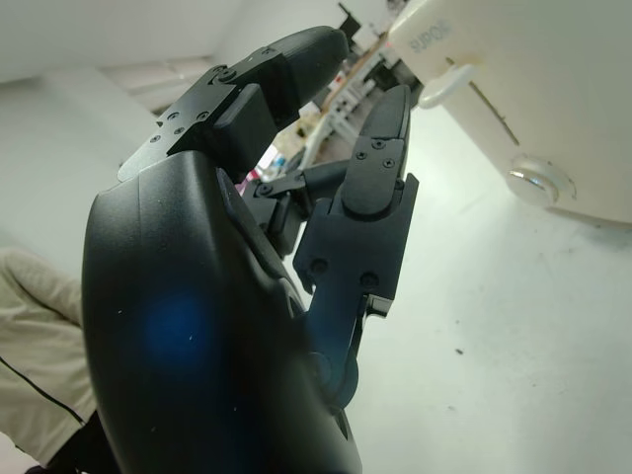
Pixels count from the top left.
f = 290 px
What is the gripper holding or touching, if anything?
Nothing, it appears empty.

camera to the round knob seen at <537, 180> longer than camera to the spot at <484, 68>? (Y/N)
Y

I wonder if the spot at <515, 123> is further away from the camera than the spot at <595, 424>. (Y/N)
Y

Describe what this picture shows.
A black robotic gripper is in front of a cream-coloured appliance, which looks like a toaster, on a white tabletop, with a cluttered room blurred in the background.

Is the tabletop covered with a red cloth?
No, it's a bare white surface.

